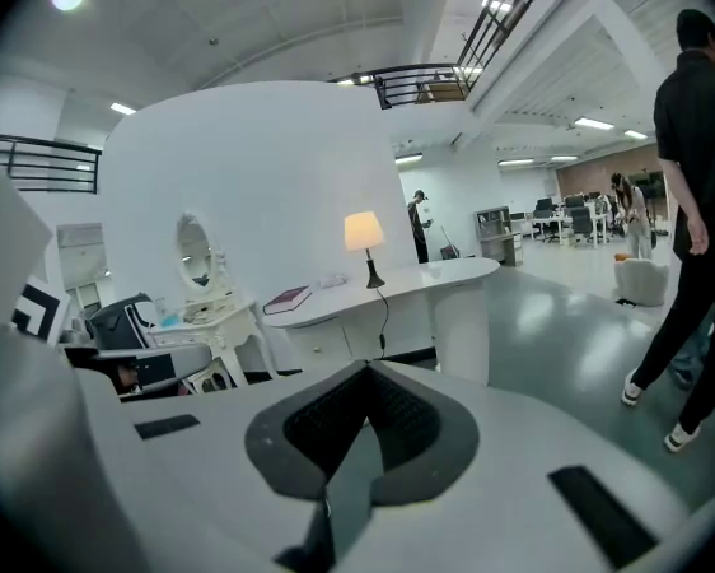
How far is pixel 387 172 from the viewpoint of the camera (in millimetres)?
1116

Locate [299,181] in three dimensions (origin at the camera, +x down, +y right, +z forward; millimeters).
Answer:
(-713, -403, 1179)

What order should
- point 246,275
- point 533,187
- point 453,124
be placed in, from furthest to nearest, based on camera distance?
point 533,187
point 453,124
point 246,275

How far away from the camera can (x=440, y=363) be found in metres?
1.04

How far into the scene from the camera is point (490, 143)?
3.04m

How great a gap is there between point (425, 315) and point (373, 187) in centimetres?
95.0

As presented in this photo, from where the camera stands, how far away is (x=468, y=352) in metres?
0.89

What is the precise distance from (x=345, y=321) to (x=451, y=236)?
360.9cm

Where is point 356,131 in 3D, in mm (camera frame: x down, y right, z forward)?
(-1032, -12, 1058)

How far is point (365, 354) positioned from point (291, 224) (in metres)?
0.97

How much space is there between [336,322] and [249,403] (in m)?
0.80

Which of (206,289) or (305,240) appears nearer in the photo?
(305,240)

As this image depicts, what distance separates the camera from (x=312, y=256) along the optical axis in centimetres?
130.6

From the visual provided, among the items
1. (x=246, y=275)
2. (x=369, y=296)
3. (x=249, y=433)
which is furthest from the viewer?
(x=246, y=275)

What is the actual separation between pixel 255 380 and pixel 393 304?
4.823 ft

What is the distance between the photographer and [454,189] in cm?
341.5

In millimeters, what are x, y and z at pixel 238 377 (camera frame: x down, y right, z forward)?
(614, -788, 1122)

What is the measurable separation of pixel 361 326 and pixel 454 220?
3591 millimetres

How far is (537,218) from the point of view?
3923 mm

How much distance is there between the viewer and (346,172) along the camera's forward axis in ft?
3.74

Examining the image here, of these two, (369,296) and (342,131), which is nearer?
(369,296)

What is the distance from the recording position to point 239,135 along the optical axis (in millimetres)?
1112

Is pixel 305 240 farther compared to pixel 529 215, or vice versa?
pixel 529 215
